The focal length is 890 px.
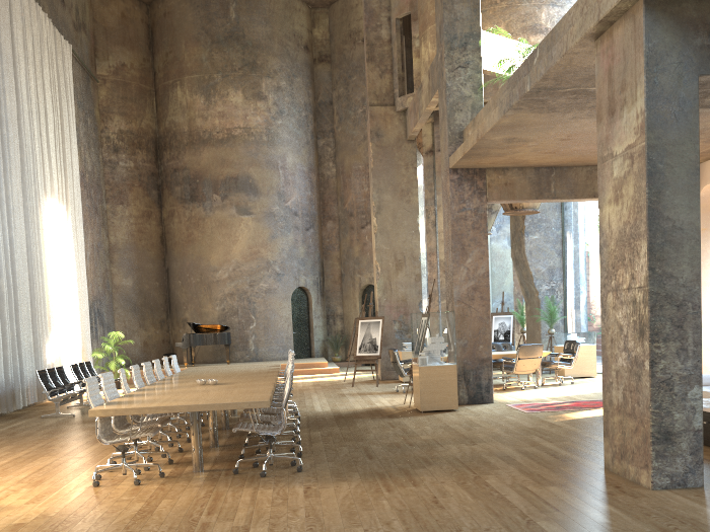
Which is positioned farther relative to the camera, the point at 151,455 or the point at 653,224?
the point at 151,455

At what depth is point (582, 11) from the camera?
8.78 m

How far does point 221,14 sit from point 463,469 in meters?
22.5

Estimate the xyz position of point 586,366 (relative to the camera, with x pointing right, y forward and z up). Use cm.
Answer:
(508, 1919, -218)

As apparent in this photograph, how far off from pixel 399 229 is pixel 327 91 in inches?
395

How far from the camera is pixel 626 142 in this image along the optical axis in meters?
7.43

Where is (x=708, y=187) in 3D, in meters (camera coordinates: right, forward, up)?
(5.90, 14.85, 1.31)

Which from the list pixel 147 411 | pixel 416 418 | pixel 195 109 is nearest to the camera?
pixel 147 411

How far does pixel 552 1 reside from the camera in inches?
703

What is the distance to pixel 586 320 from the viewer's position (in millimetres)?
32008

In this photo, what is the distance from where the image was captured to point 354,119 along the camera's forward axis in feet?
95.7

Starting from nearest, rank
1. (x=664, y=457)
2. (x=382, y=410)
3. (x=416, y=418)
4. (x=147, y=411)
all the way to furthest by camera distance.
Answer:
(x=664, y=457) < (x=147, y=411) < (x=416, y=418) < (x=382, y=410)

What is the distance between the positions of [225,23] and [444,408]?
18.1 metres

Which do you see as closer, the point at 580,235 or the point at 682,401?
the point at 682,401

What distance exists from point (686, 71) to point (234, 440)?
7018 millimetres

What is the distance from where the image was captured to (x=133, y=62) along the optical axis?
2893 cm

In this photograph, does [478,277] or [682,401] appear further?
[478,277]

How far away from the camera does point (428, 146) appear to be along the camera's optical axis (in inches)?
900

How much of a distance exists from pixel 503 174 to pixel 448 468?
7419mm

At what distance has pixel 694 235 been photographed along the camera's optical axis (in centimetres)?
700

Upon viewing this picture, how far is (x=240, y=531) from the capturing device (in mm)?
6201

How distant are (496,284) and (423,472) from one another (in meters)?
22.5

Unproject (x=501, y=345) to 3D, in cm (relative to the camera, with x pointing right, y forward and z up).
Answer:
(313, 1889, -168)
